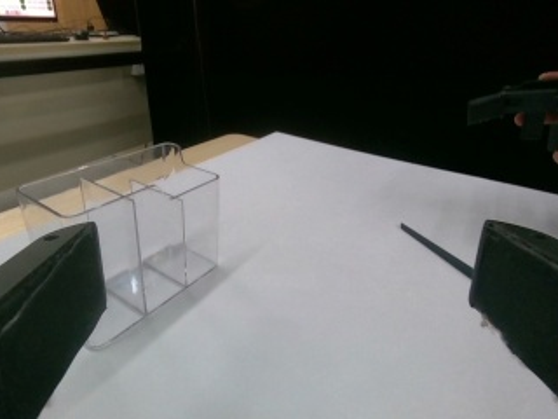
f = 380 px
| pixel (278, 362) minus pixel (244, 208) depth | -18.8 centimetres |
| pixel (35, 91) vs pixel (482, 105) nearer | pixel (482, 105) |
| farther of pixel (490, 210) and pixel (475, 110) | pixel (490, 210) |
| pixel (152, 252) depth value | 25.2 centimetres |
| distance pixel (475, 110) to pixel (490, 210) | 13.9 centimetres |
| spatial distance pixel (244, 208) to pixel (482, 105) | 26.4 centimetres |
